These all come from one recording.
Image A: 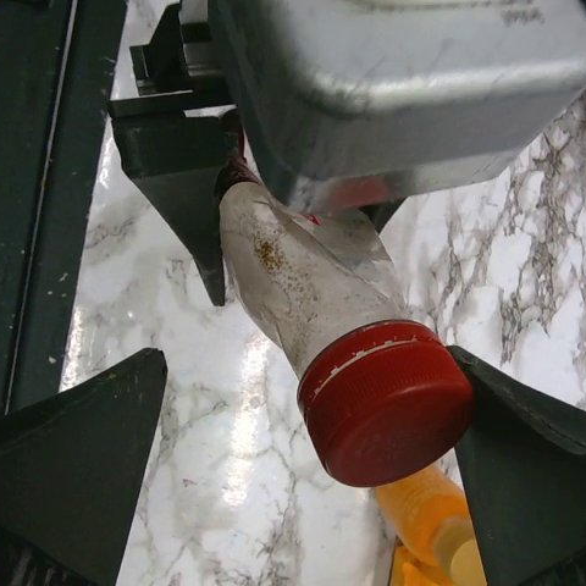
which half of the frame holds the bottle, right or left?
Right
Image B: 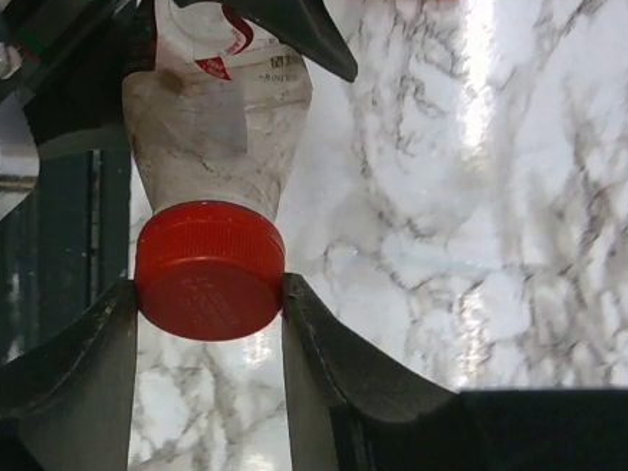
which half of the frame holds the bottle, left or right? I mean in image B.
Left
